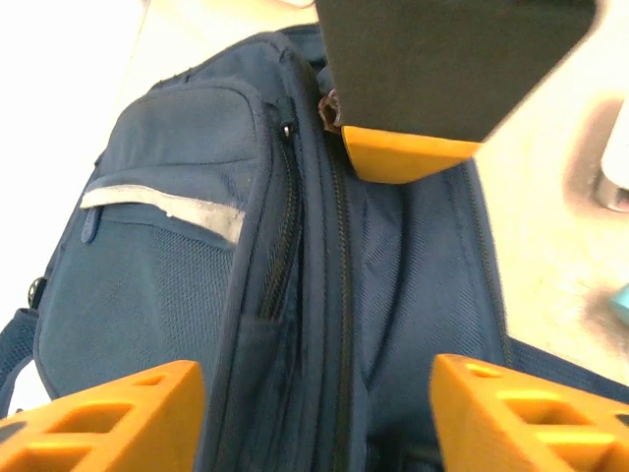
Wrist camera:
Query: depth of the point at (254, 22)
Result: Depth: 414 millimetres.
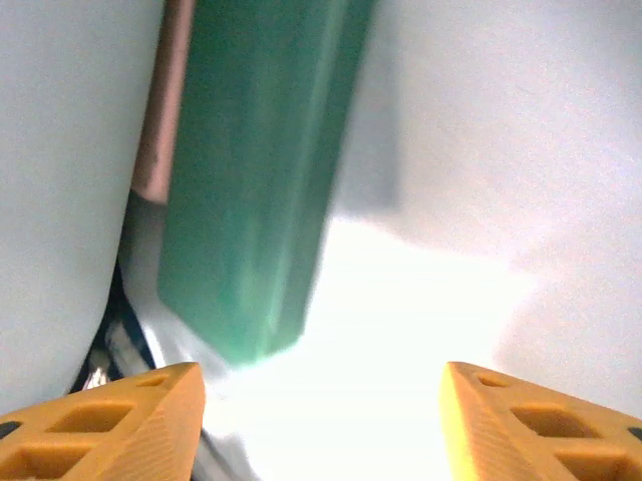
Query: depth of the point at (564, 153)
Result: Depth: 96 millimetres.
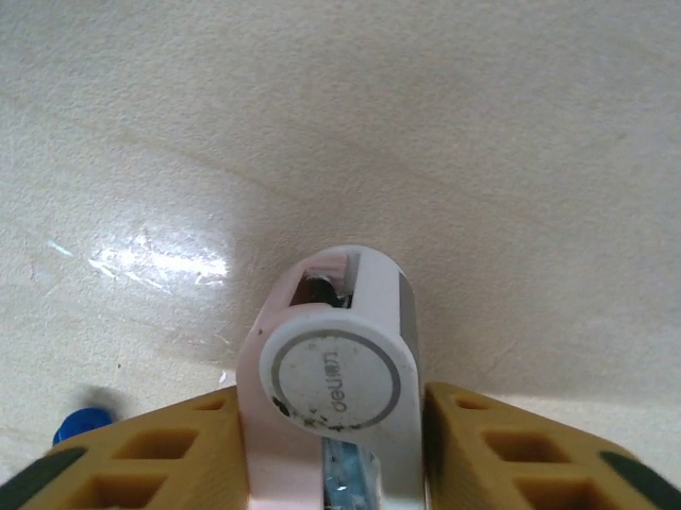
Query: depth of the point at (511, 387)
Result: Depth: 96 millimetres.
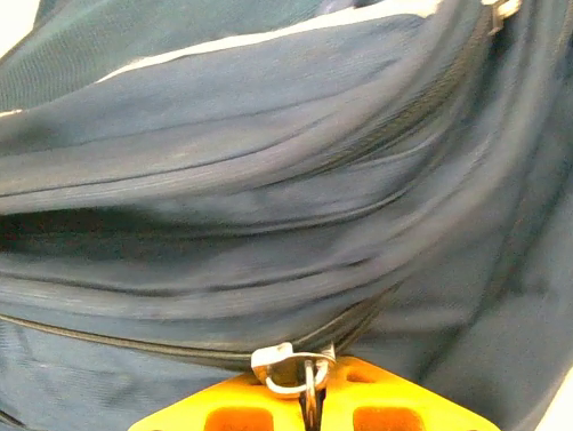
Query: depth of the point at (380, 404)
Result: Depth: 71 millimetres.
